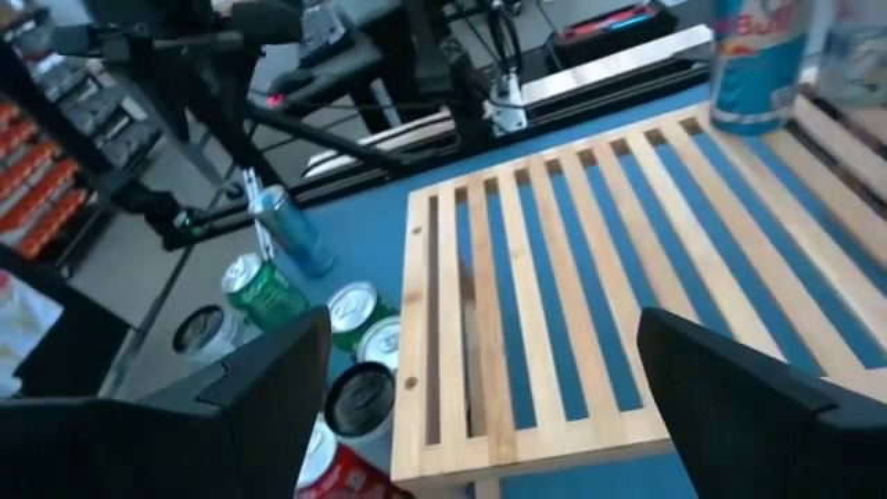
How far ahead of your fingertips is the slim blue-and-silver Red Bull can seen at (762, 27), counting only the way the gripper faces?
19.7 centimeters
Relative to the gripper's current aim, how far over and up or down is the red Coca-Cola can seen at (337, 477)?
8.8 centimeters to the left, then 20.1 centimeters down
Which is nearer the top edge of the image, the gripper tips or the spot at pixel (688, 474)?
the gripper tips
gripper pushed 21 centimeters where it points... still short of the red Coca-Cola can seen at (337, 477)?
no
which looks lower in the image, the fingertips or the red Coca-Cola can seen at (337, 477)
the red Coca-Cola can seen at (337, 477)
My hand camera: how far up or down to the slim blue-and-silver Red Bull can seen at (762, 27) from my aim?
8.9 centimeters up
